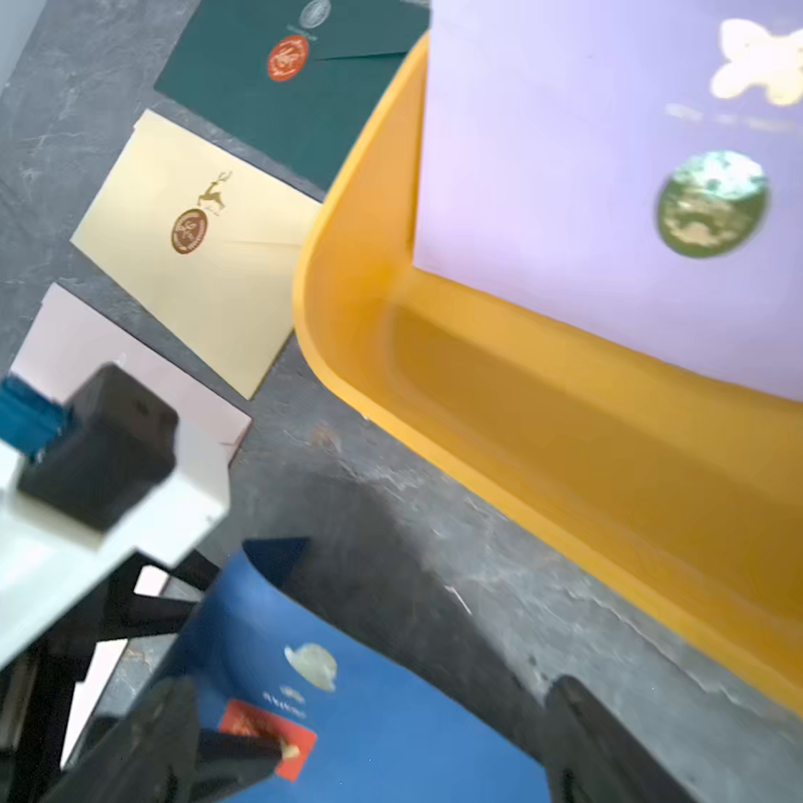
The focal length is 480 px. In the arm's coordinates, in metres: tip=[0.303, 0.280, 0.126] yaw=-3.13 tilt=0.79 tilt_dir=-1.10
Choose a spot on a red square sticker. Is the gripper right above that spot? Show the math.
Red square sticker: at (246, 720)
Spot straight below the gripper: (489, 623)
Offset right in the picture: about -0.086 m
Offset up in the picture: about -0.034 m
Picture right, in the arm's axes = (cos(yaw), sin(yaw)) = (cos(-3.13), sin(-3.13)) = (-1.000, -0.012)
Picture up, in the arm's axes = (-sin(yaw), cos(yaw)) = (0.012, -1.000)
Move = offset right * picture right + offset up * picture up = -0.086 * (-1.000, -0.012) + (-0.034) * (0.012, -1.000) = (0.086, 0.035) m
New position = tip + move = (0.303, 0.280) + (0.086, 0.035) = (0.389, 0.315) m
Length of the move = sqrt(0.086^2 + 0.035^2) = 0.093 m
Lined up (within 0.02 m)? 0.093 >= 0.02, so no
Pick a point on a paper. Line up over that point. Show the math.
Paper: at (193, 228)
Spot straight below the gripper: (489, 623)
Offset right in the picture: about -0.179 m
Offset up in the picture: about 0.217 m
Picture right, in the arm's axes = (cos(yaw), sin(yaw)) = (cos(-3.13), sin(-3.13)) = (-1.000, -0.012)
Picture up, in the arm's axes = (-sin(yaw), cos(yaw)) = (0.012, -1.000)
Move = offset right * picture right + offset up * picture up = -0.179 * (-1.000, -0.012) + 0.217 * (0.012, -1.000) = (0.182, -0.215) m
New position = tip + move = (0.303, 0.280) + (0.182, -0.215) = (0.485, 0.065) m
Length of the move = sqrt(0.182^2 + (-0.215)^2) = 0.282 m
Lined up already (within 0.02 m)? 0.282 >= 0.02, so no
